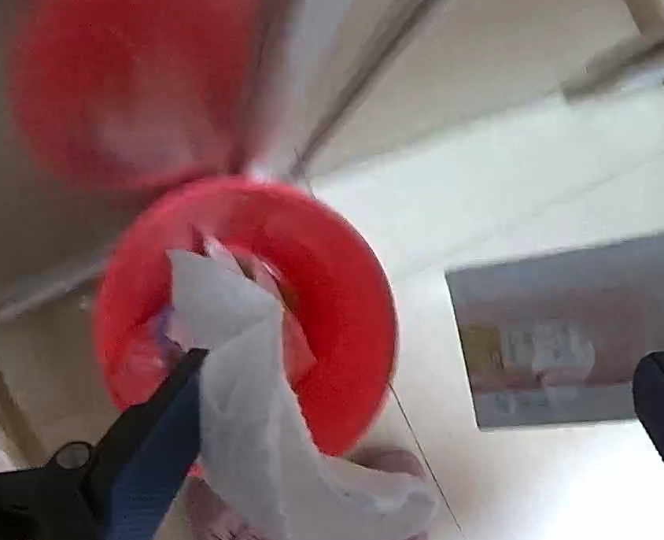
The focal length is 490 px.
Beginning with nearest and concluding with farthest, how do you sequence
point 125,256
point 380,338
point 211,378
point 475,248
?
point 211,378 → point 125,256 → point 380,338 → point 475,248

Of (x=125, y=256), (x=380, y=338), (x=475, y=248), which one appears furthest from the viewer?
(x=475, y=248)

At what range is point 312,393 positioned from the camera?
17.56 inches

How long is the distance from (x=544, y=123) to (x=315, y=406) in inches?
20.96

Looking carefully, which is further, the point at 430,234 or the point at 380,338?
the point at 430,234

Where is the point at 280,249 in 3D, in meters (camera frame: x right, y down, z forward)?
(-0.046, -0.018, 0.425)

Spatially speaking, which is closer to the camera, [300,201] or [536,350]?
[536,350]

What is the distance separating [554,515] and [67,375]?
701 millimetres

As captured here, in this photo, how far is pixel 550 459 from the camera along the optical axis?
0.63 metres

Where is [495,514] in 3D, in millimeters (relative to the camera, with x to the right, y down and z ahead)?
(217, 363, 610)

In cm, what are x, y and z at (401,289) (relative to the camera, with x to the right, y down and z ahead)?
(8.5, 2.4, 59.2)

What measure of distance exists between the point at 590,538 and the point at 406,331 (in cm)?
51.8

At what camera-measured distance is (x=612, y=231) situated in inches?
26.74

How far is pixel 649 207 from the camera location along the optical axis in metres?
0.70

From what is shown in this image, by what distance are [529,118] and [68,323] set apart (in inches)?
26.57

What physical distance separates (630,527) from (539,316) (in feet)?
2.86

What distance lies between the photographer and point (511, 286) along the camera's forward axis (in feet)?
0.37

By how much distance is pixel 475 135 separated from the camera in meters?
0.62

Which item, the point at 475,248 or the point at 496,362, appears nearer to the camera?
the point at 496,362

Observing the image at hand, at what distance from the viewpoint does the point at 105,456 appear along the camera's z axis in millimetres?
76

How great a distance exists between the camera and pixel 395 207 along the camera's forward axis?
1.949ft

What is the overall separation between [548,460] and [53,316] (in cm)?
68.2

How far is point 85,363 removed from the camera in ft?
1.58
